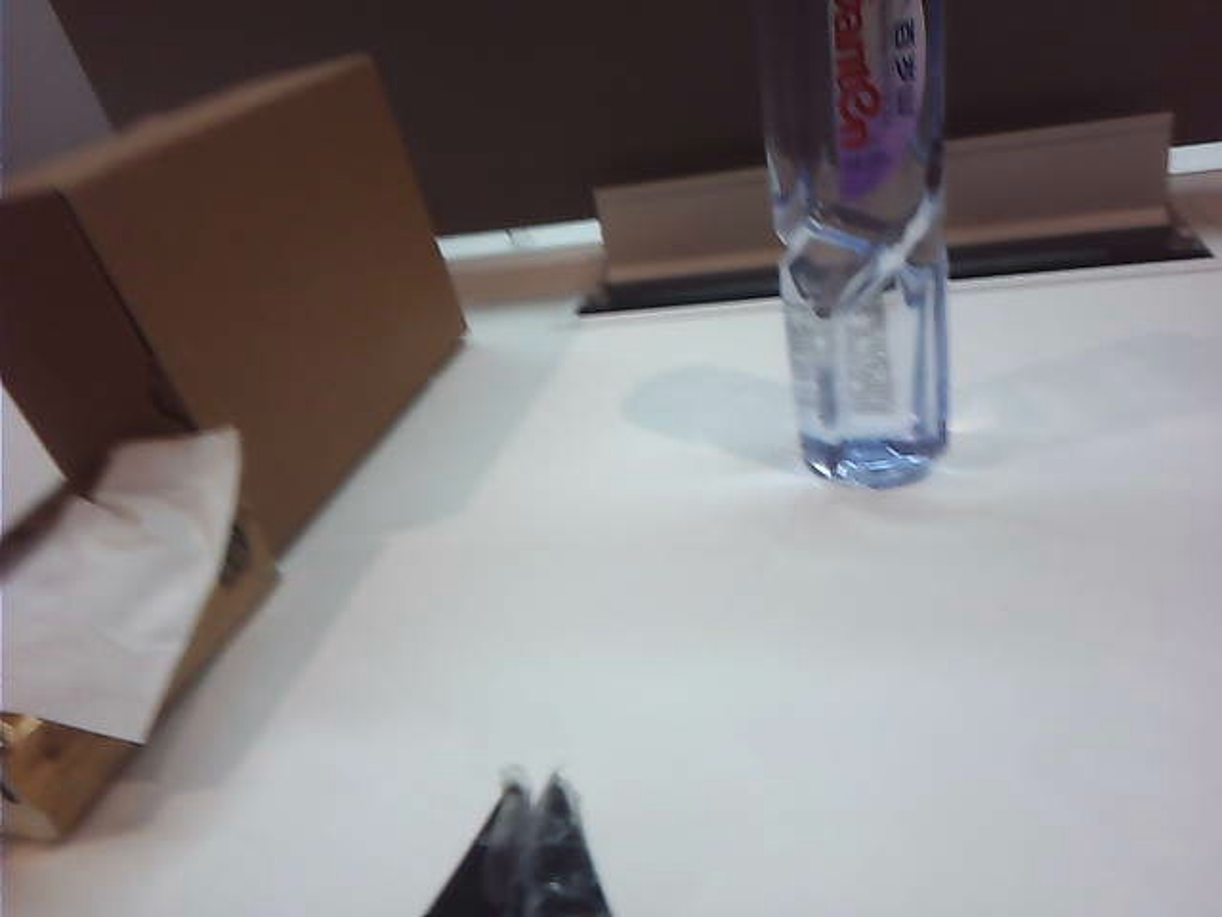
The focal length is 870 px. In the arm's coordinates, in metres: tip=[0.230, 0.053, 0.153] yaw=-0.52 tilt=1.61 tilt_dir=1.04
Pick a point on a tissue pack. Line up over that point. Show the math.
Tissue pack: at (96, 575)
Going straight down, the gripper lands: below the image
Offset right in the image ~ -0.194 m
Offset up in the image ~ 0.176 m
Image right, in the arm's axes = (cos(yaw), sin(yaw)) = (cos(-0.52), sin(-0.52)) = (0.868, -0.497)
Image up, in the arm's axes = (-sin(yaw), cos(yaw)) = (0.497, 0.868)
Move = offset right * image right + offset up * image up = -0.194 * (0.868, -0.497) + 0.176 * (0.497, 0.868) = (-0.081, 0.249) m
Goal = tip + move = (0.230, 0.053) + (-0.081, 0.249) = (0.149, 0.302) m
Distance to move = sqrt((-0.081)**2 + 0.249**2) = 0.262 m
Lined up already (within 0.02 m)? 0.262 >= 0.02, so no
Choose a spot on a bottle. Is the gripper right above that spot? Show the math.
Bottle: at (863, 287)
Going straight down, the gripper lands: below the image
Offset right in the image ~ 0.087 m
Offset up in the image ~ 0.246 m
Image right, in the arm's axes = (cos(yaw), sin(yaw)) = (cos(-0.52), sin(-0.52)) = (0.868, -0.497)
Image up, in the arm's axes = (-sin(yaw), cos(yaw)) = (0.497, 0.868)
Move = offset right * image right + offset up * image up = 0.087 * (0.868, -0.497) + 0.246 * (0.497, 0.868) = (0.198, 0.170) m
Goal = tip + move = (0.230, 0.053) + (0.198, 0.170) = (0.428, 0.223) m
Distance to move = sqrt(0.198**2 + 0.170**2) = 0.261 m
Lined up (within 0.02 m)? 0.261 >= 0.02, so no
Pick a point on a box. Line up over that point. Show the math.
Box: at (231, 268)
Going straight down, the gripper lands: below the image
Offset right in the image ~ -0.168 m
Offset up in the image ~ 0.299 m
Image right, in the arm's axes = (cos(yaw), sin(yaw)) = (cos(-0.52), sin(-0.52)) = (0.868, -0.497)
Image up, in the arm's axes = (-sin(yaw), cos(yaw)) = (0.497, 0.868)
Move = offset right * image right + offset up * image up = -0.168 * (0.868, -0.497) + 0.299 * (0.497, 0.868) = (0.003, 0.343) m
Goal = tip + move = (0.230, 0.053) + (0.003, 0.343) = (0.233, 0.396) m
Distance to move = sqrt(0.003**2 + 0.343**2) = 0.343 m
Lined up already (within 0.02 m)? 0.343 >= 0.02, so no
